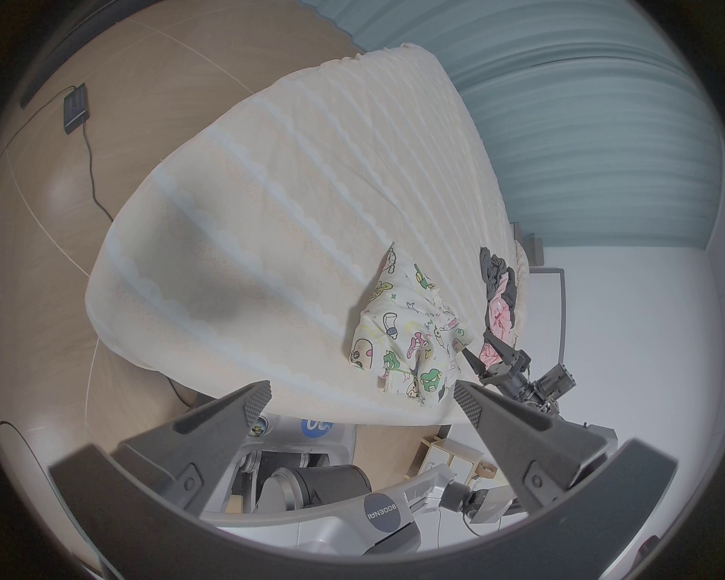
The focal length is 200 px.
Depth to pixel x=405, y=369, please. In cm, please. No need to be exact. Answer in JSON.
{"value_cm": 31}
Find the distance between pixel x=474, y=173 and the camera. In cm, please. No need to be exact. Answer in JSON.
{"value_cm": 66}
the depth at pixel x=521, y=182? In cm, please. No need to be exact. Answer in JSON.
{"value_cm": 119}
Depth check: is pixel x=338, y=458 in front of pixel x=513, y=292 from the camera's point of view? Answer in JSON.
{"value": true}
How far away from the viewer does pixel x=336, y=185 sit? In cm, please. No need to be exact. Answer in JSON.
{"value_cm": 24}
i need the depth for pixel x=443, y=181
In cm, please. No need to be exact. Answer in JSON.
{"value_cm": 45}
